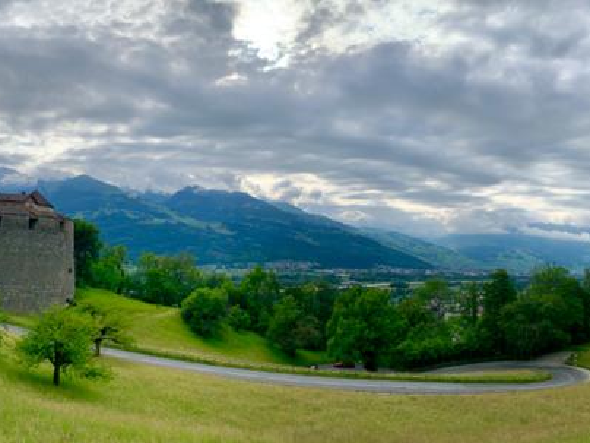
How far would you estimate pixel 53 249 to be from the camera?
62069mm

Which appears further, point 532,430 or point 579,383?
point 579,383

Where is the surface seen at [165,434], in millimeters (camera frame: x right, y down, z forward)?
(-5232, 8582, 20595)

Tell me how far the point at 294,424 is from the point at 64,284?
150ft

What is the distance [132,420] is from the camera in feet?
80.2

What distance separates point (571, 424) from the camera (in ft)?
95.7

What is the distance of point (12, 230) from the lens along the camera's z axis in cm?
5927

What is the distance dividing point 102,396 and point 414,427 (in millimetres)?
18831

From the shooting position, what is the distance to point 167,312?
7756cm

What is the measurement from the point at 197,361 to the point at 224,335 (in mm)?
25490

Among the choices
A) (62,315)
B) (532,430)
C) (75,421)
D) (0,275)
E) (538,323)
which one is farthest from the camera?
(538,323)

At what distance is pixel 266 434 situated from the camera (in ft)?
87.2

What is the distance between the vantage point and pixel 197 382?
39.7m

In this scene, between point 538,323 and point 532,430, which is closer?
point 532,430

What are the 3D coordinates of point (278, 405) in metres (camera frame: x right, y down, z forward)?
(-1.20, 12.25, 34.76)

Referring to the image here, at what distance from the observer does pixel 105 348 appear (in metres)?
52.5

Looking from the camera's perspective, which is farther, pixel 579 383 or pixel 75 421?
pixel 579 383

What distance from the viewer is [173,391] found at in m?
35.0

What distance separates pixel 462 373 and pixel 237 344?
32.5 metres

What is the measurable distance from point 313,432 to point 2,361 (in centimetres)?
2118

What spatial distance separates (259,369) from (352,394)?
14045 mm

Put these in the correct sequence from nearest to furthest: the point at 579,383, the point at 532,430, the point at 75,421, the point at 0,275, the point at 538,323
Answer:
the point at 75,421 → the point at 532,430 → the point at 579,383 → the point at 0,275 → the point at 538,323

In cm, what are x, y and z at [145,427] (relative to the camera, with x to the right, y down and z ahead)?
(-659, 903, 2235)
